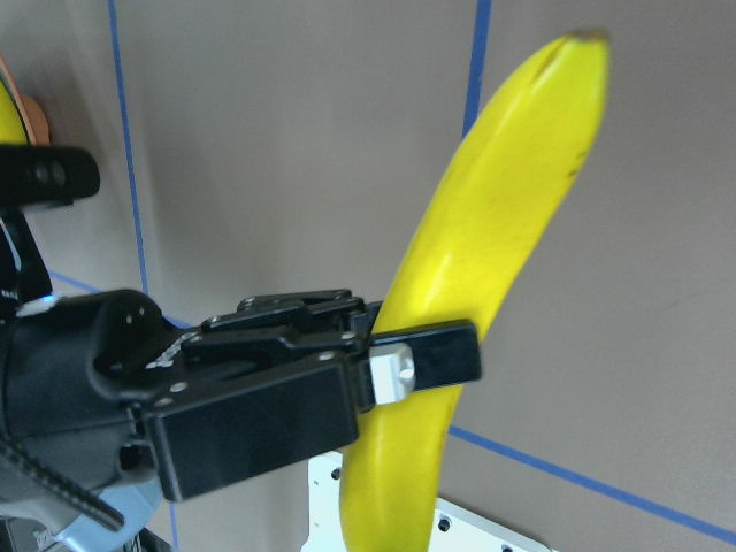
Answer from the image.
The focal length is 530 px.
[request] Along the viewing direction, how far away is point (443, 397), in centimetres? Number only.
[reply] 19.5
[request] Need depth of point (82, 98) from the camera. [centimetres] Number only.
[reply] 60.8
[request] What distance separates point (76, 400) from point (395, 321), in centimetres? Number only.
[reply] 11.1
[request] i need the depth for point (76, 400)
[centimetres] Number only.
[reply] 17.8
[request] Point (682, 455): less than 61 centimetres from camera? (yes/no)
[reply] yes
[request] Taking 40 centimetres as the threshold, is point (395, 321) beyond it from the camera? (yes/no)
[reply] no
